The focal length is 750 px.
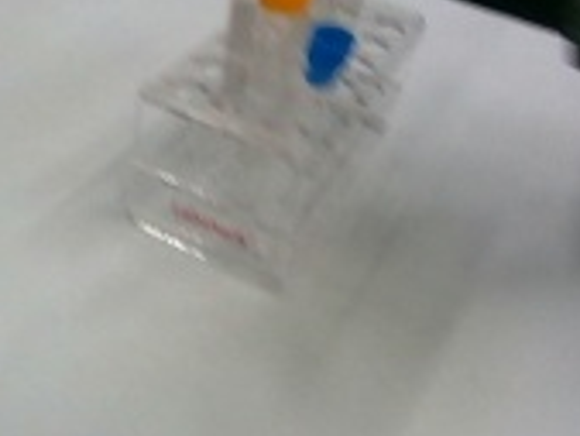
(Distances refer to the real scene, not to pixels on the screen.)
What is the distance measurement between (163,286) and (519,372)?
151 mm

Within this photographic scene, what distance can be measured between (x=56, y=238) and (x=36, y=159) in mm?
57

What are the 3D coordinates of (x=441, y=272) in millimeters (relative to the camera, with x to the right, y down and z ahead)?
(68, 25, 364)

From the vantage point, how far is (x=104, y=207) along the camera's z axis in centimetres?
34.7

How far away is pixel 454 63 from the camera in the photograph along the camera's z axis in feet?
1.72

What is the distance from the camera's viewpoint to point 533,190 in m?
0.43

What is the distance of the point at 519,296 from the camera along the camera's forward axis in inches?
14.27

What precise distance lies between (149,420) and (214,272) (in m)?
0.08

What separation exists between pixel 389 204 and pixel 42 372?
198 millimetres

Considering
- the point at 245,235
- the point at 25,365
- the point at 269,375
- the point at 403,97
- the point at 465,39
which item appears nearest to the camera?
the point at 25,365

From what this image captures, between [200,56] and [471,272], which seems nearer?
[200,56]

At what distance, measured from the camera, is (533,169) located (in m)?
0.44

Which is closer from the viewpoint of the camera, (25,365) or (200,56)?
(25,365)

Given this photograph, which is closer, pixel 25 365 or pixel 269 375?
pixel 25 365

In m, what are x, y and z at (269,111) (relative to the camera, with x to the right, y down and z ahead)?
(-0.009, -0.044, 0.307)

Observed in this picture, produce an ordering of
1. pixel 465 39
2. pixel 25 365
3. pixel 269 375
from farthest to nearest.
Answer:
pixel 465 39, pixel 269 375, pixel 25 365

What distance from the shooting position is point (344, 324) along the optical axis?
0.33m

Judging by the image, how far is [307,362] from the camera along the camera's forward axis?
1.004ft

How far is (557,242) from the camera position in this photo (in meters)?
0.40

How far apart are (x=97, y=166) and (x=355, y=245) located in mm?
132

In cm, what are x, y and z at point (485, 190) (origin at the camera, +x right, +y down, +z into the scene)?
(10.2, -1.6, 42.0)

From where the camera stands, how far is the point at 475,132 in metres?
0.46

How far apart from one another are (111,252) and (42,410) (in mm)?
84
